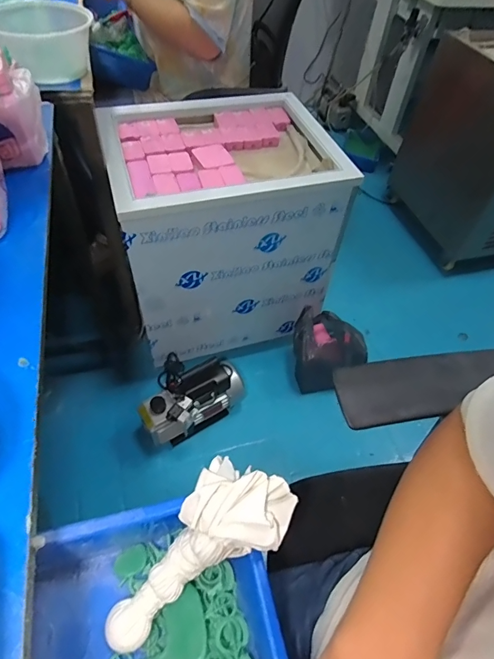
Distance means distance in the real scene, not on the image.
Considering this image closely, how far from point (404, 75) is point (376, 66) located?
12.94 inches

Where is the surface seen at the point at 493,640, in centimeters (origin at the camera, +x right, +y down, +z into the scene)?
(12.2, 15.3, 20.2)

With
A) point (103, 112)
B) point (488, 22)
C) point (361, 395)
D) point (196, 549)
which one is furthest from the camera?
point (488, 22)

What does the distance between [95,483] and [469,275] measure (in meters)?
1.442

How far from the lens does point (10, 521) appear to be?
28.6 cm

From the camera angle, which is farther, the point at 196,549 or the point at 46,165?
the point at 46,165

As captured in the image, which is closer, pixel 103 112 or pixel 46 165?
pixel 46 165

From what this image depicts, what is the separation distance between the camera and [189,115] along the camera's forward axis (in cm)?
99.4

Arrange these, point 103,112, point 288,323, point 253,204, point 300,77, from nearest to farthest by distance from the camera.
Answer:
point 253,204 → point 103,112 → point 288,323 → point 300,77

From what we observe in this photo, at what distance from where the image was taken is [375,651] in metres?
0.223

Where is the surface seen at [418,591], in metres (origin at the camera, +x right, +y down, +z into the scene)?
(0.103, 0.157, 0.245)

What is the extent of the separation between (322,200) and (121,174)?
1.350ft

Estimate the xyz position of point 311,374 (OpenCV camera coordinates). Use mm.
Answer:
(178, 121, 1111)

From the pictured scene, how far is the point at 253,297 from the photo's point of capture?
41.05 inches

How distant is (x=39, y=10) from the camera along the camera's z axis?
67.0 centimetres

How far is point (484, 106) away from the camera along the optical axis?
129.6cm

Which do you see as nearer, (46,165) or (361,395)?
(361,395)

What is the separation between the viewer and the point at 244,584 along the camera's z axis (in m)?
0.390

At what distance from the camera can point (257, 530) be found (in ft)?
1.167

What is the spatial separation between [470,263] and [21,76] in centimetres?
148.2

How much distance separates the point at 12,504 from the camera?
0.964 ft

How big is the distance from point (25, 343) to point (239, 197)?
0.526 m

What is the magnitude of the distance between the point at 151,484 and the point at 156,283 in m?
0.496
